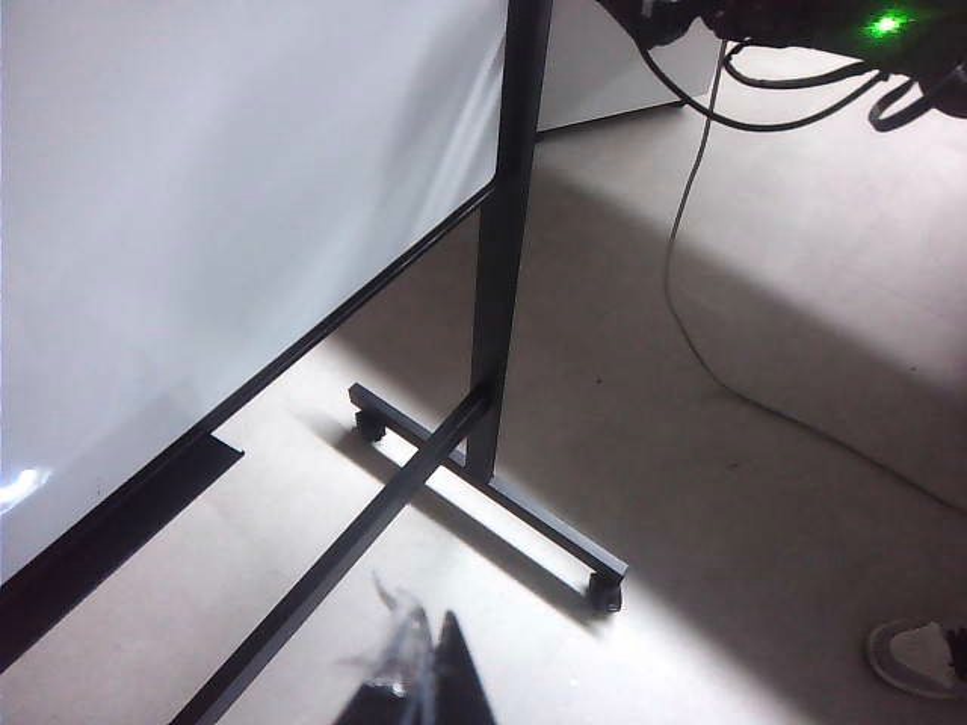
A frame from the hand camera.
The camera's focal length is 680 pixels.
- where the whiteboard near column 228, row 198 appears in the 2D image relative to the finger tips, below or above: above
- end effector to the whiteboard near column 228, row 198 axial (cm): 27.9
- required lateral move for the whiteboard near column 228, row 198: left
